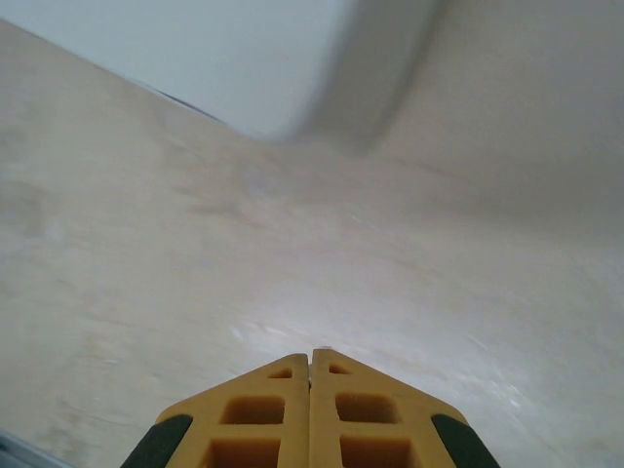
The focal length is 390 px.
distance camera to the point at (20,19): 6 inches
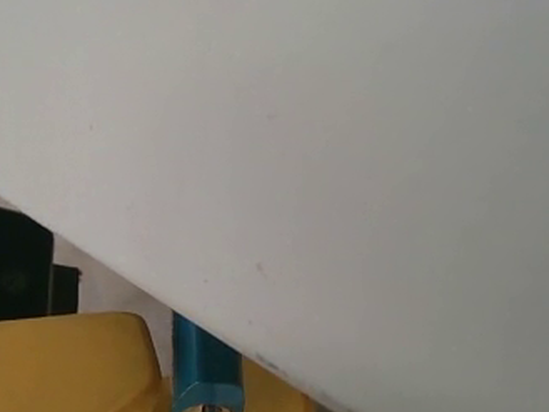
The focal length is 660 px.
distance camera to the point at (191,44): 3 inches
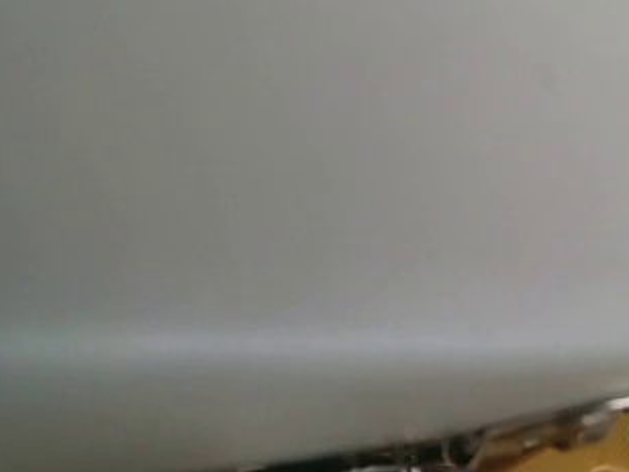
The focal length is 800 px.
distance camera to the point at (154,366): 2 inches
